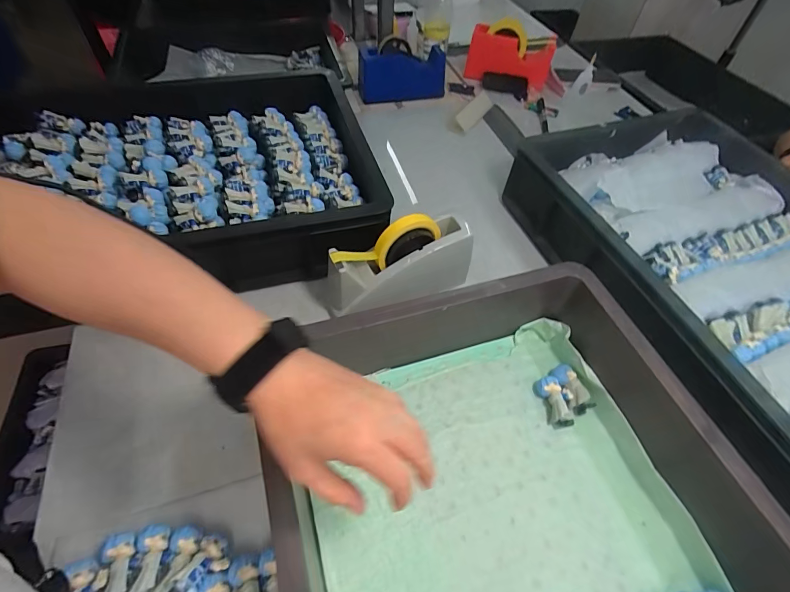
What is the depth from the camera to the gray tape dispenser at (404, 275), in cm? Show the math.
Edges: (324, 282), (472, 246)
Actual size across the line of sight ≈ 20.9 cm
Size in pixels = sqrt((472 - 324)^2 + (282 - 246)^2) = 152 px
Focal length ≈ 380 px
Depth = focal length * actual size / size in pixels = 380 * 20.9 / 152 = 52.2 cm
